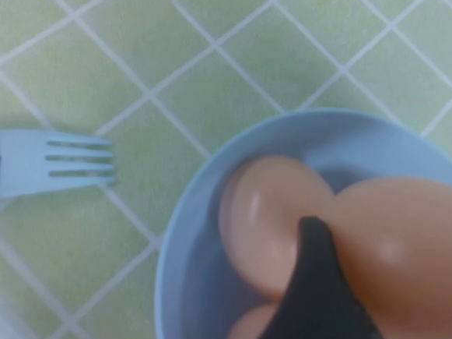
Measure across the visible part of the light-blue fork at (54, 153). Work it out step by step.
Real size ~ 2.5 cm
Endpoints: (53, 131), (57, 190)
Apparent size = sqrt((57 - 53)**2 + (190 - 131)**2) = 59 px
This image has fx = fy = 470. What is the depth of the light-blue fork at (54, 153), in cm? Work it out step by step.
Distance from the camera = focal length * real size / apparent size = 470 * 2.5 / 59 = 19.9 cm
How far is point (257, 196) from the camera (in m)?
0.16
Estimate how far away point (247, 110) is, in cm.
22.3
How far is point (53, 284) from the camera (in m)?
0.18
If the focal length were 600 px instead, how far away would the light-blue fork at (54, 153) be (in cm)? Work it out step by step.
Distance from the camera = focal length * real size / apparent size = 600 * 2.5 / 59 = 25.4 cm
